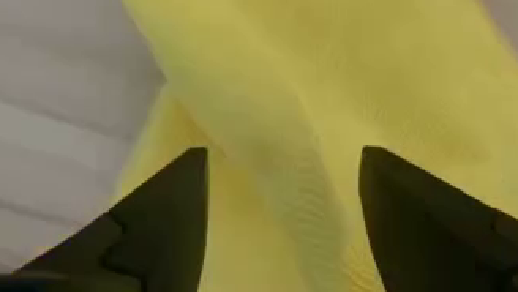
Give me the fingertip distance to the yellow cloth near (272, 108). Right now, the yellow cloth near (272, 108) is 5.8 cm from the gripper tips.
